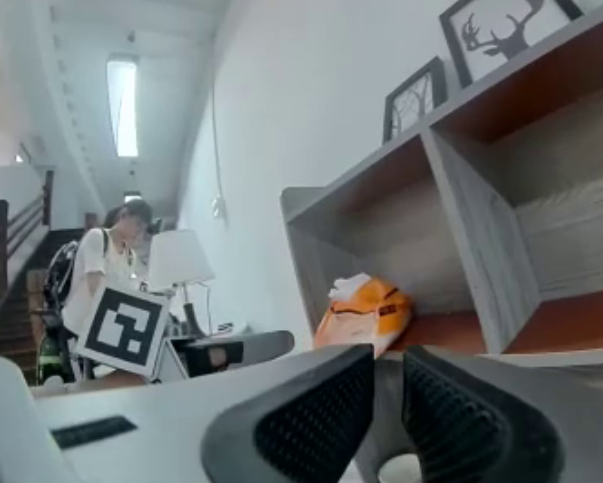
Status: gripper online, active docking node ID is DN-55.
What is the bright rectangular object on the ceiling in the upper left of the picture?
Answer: It is a ceiling light.
For the surface at (407,216) and the shelf located at (474,240), whose distance to the camera is larger?
Answer: The surface at (407,216).
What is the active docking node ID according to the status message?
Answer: DN-55
If I'm looking through this camera, how far away is the surface at (309,140)? Measure in inches.
Answer: 26.7 in.
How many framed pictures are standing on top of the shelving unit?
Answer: There are two framed pictures on top of it.
The surface at (391,213) is less than 10 in from camera, true? (yes/no)
Answer: No.
What's the depth of the surface at (567,144) in this frame? Measure in inches.
Answer: 7.2 in.
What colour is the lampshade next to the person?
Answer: White
